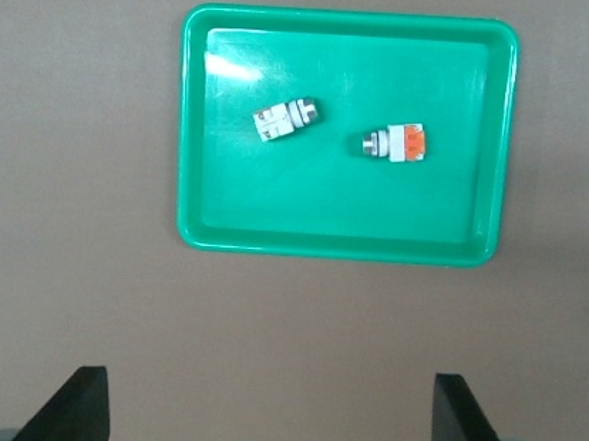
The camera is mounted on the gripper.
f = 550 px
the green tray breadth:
0.33 metres.
